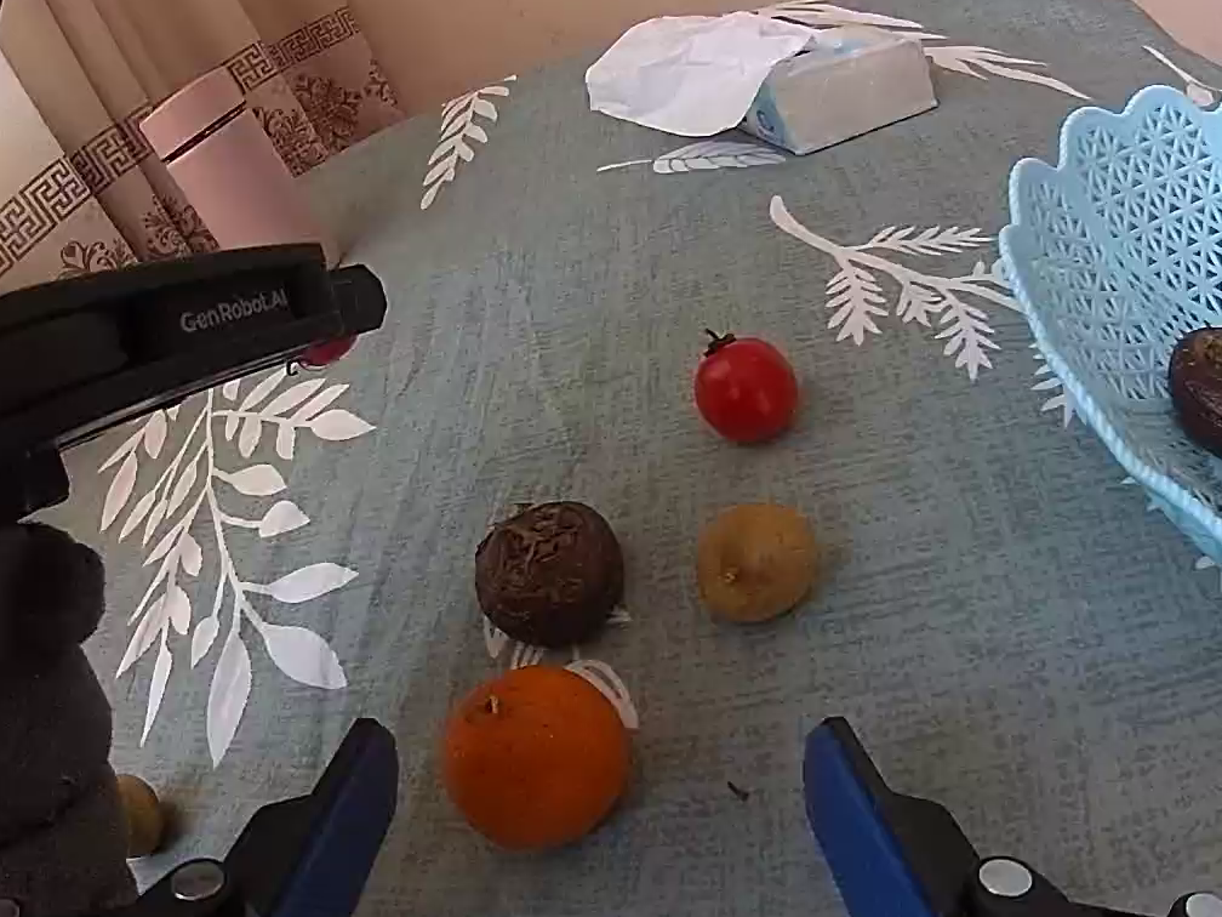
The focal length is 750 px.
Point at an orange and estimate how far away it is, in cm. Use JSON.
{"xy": [535, 753], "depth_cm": 14.0}
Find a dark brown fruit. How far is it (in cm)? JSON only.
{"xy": [547, 571], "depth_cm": 18.0}
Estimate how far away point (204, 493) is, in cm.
31.2
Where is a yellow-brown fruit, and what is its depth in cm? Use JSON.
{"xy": [755, 558], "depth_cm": 15.9}
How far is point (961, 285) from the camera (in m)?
0.218
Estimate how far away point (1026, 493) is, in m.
0.163
